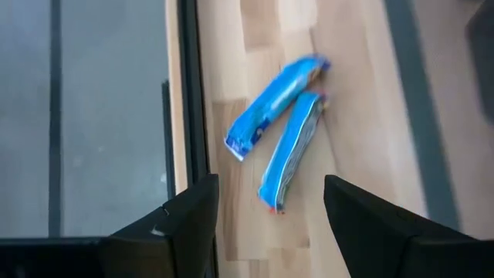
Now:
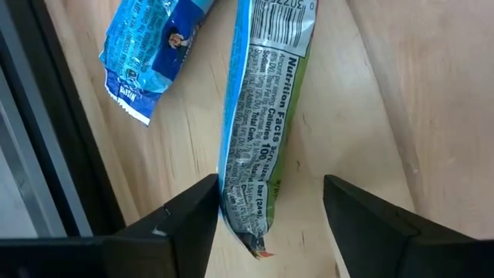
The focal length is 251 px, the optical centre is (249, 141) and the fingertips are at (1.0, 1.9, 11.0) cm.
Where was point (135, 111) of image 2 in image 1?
[237, 155]
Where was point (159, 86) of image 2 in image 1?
[249, 147]
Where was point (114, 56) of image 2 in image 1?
[236, 133]
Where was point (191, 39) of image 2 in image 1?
[264, 131]
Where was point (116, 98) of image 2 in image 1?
[229, 148]
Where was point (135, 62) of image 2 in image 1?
[244, 137]
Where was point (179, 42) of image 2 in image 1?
[260, 132]
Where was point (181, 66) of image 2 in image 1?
[258, 141]
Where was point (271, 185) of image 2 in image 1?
[286, 187]
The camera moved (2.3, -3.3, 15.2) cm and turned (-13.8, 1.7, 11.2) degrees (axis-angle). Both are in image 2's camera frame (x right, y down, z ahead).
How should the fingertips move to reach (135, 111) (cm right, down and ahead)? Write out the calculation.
Match in image 1: (237, 155)
Lens distortion: small
Without the rotation = (237, 155) rotated by (13.8, -1.7, -11.2) degrees = (226, 97)
Parallax in x = 226 - 135 = 91 px
Pixels from centre = 226 - 249 = -23 px
Depth = (focal length * move right - pixels from centre * move ahead) / parallax = (251 * 2.3 - (-23) * 15.2) / 91 = (577.3 - (-349.6)) / 91 = 926.9 / 91 = 10.2 cm
Right of the camera = (x - centre x) * depth / focal length = (135 - 249) * 10.2 / 251 = -4.6 cm
Down from the camera = (y - centre y) * depth / focal length = (111 - 141) * 10.2 / 251 = -1.2 cm
Offset = (right, down, depth) - fingertips = (-4.6, -1.2, 10.2) - (1.0, 1.9, 11.0) = (-5.6, -3.1, -0.8) cm
Would closing now pinch that exact spot? no
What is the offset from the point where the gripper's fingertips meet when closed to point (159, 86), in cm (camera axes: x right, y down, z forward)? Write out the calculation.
Match in image 1: (249, 147)
Lens distortion: small
Without the rotation = (249, 147) rotated by (13.8, -1.7, -11.2) degrees = (237, 87)
Parallax in x = 237 - 159 = 78 px
Pixels from centre = 237 - 249 = -12 px
Depth = (focal length * move right - pixels from centre * move ahead) / parallax = (251 * 2.3 - (-12) * 15.2) / 78 = (577.3 - (-182.4)) / 78 = 759.7 / 78 = 9.7 cm
Right of the camera = (x - centre x) * depth / focal length = (159 - 249) * 9.7 / 251 = -3.5 cm
Down from the camera = (y - centre y) * depth / focal length = (86 - 141) * 9.7 / 251 = -2.1 cm
Offset = (right, down, depth) - fingertips = (-3.5, -2.1, 9.7) - (1.0, 1.9, 11.0) = (-4.5, -4.0, -1.3) cm
Would closing now pinch that exact spot? no
